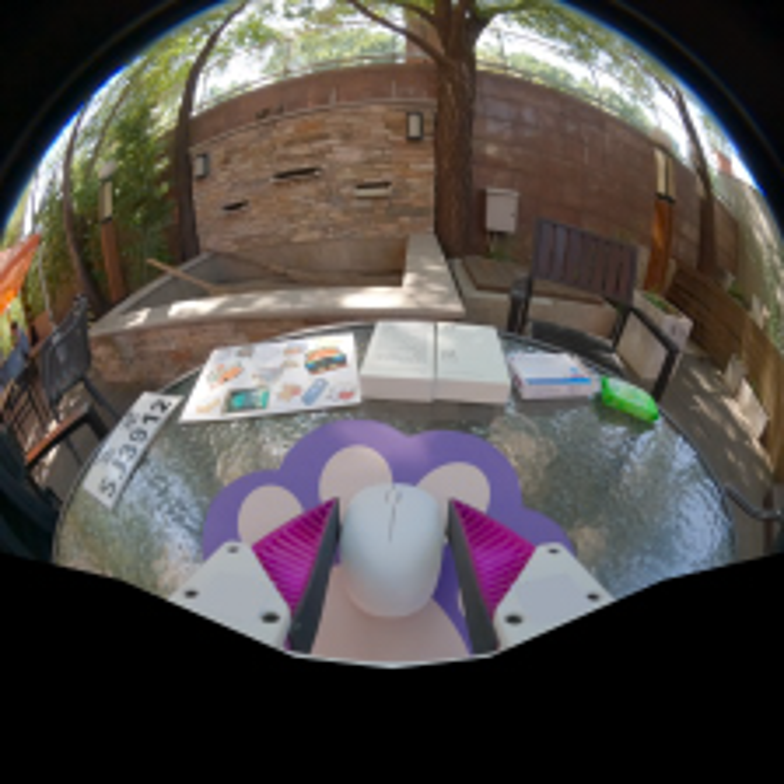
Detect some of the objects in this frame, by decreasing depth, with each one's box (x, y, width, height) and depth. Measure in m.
- gray electrical box: [486, 189, 32, 45], 2.402 m
- brown wooden chair: [508, 220, 171, 179], 0.975 m
- white box: [360, 322, 74, 80], 0.316 m
- white box: [434, 322, 77, 80], 0.315 m
- white box: [508, 354, 90, 45], 0.311 m
- green plastic package: [602, 378, 56, 42], 0.283 m
- purple paw mouse pad: [203, 420, 371, 242], 0.248 m

